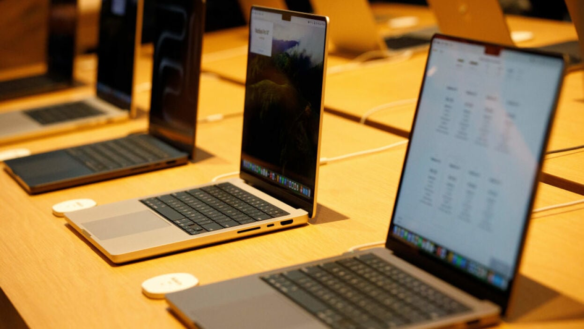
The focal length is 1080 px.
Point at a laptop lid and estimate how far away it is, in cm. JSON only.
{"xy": [474, 163], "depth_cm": 95.5}
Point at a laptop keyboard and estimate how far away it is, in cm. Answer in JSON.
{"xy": [212, 207], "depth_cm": 117.4}
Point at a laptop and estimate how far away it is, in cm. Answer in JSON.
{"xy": [261, 156], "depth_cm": 121.3}
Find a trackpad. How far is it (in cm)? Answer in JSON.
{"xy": [125, 225], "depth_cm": 114.9}
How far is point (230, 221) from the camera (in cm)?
113.5
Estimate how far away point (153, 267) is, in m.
1.073
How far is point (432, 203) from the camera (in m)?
0.992
